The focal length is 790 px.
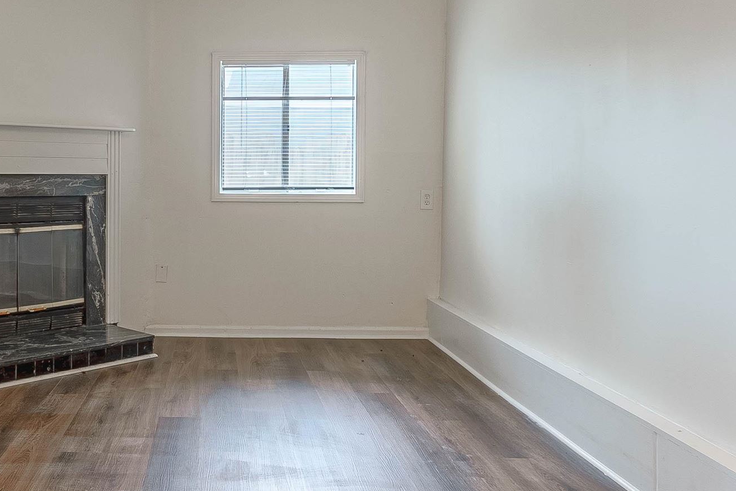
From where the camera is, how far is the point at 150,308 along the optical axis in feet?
18.4

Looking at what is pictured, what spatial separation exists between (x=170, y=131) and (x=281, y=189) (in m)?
0.91

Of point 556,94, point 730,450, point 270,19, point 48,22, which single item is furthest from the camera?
point 270,19

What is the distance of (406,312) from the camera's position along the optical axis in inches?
236

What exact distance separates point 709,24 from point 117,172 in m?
3.69

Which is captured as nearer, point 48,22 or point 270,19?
point 48,22

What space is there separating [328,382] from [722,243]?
2414 mm

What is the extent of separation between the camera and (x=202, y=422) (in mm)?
3795

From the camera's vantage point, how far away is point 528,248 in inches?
174

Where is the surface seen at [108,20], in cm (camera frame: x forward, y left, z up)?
(512, 178, 155)

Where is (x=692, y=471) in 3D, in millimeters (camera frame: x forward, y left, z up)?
(2981, -997, -713)

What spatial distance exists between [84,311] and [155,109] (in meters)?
1.54

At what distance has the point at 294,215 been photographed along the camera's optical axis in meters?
5.74

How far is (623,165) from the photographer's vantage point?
136 inches

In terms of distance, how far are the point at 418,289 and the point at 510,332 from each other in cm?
137

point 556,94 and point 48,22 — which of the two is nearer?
point 556,94

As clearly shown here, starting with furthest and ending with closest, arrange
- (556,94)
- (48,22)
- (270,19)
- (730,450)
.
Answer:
(270,19) > (48,22) > (556,94) > (730,450)

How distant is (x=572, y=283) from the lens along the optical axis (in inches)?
155

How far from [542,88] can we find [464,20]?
1.42 meters

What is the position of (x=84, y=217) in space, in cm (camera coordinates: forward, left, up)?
(513, 193, 18)

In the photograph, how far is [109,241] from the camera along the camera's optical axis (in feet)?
17.3

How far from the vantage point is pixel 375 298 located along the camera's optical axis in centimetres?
594

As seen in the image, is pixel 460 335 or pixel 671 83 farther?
pixel 460 335
